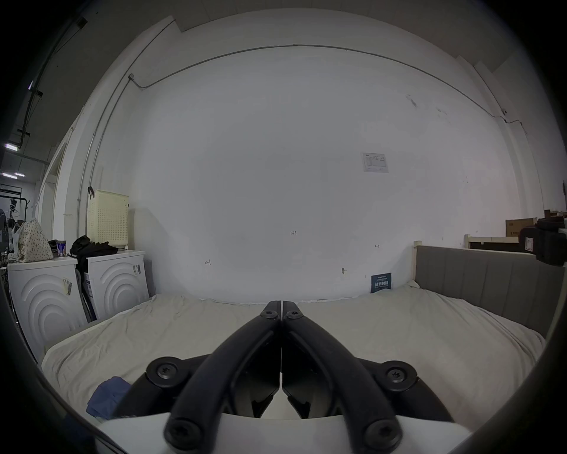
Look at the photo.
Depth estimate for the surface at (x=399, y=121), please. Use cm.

Roughly 111.5 cm.

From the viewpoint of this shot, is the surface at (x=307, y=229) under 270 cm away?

Yes.

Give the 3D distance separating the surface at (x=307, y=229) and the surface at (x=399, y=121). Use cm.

Roughly 134.9 cm.

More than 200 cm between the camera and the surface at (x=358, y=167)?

No.

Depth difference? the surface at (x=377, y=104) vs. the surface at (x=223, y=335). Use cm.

Roughly 51.0 cm.

